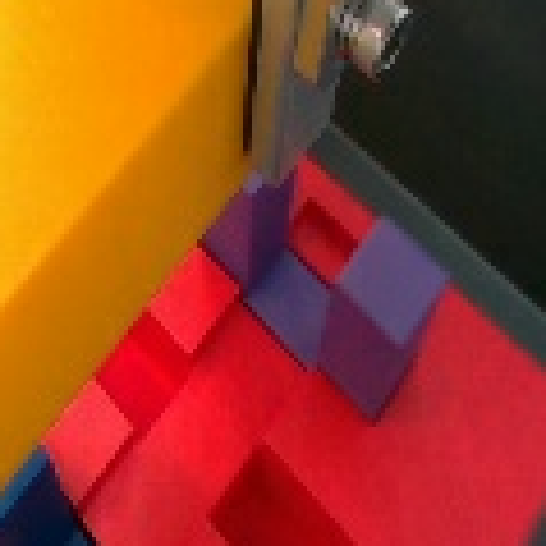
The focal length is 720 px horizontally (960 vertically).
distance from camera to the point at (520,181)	361 mm.
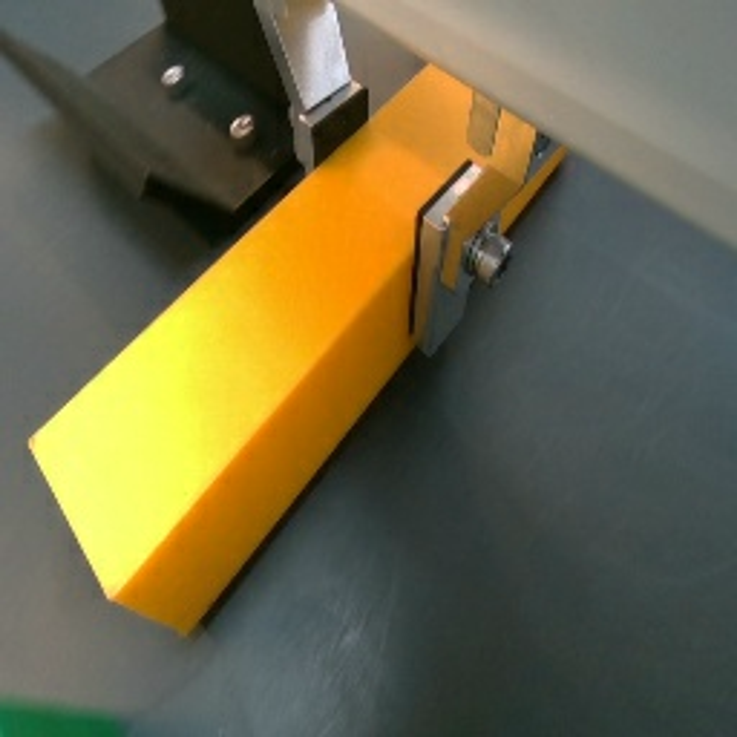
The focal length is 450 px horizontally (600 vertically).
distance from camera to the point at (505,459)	138 mm.
